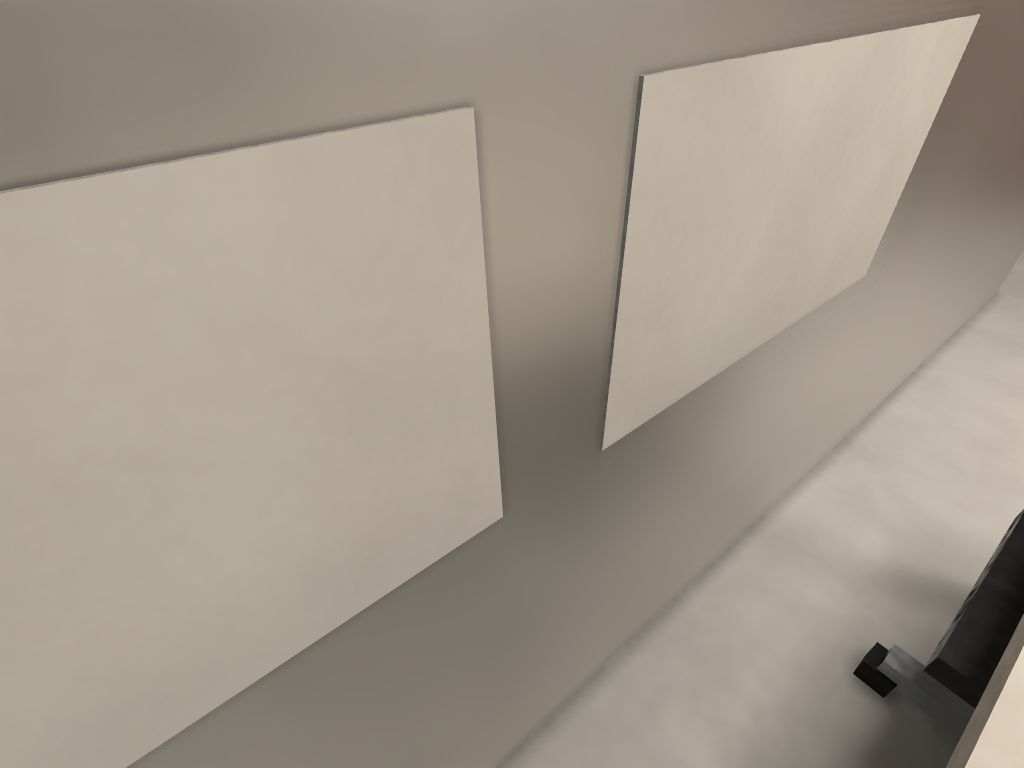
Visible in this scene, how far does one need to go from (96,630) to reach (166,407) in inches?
7.00

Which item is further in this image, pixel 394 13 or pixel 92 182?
pixel 394 13

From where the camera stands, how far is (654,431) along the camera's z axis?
77.7 centimetres

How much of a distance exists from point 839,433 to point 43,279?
2.064 metres

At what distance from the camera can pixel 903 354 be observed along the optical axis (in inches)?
71.04

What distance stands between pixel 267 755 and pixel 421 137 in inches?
25.30

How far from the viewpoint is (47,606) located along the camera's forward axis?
12.45 inches

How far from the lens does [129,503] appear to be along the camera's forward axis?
12.49 inches

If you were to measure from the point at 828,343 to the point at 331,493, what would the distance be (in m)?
1.143

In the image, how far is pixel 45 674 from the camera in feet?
1.107

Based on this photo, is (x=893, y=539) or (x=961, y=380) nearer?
(x=893, y=539)

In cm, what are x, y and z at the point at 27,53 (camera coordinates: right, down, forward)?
(-19.9, -13.6, 20.7)

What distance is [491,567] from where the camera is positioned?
66.1 cm

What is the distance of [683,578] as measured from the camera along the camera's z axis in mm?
1356

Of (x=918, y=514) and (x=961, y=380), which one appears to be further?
(x=961, y=380)

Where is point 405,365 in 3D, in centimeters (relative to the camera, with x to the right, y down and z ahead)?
(-8.5, -1.5, 40.2)

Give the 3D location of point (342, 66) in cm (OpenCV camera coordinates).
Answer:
(-9.4, -17.6, 27.9)

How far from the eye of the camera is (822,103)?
609 mm

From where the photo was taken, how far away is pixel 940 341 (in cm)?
222.3

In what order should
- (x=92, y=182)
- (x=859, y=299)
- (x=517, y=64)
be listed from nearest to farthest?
1. (x=92, y=182)
2. (x=517, y=64)
3. (x=859, y=299)

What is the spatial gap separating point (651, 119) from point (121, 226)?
400mm

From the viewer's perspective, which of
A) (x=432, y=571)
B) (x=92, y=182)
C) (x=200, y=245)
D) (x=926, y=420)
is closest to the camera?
(x=92, y=182)

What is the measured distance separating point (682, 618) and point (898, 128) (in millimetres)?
1186
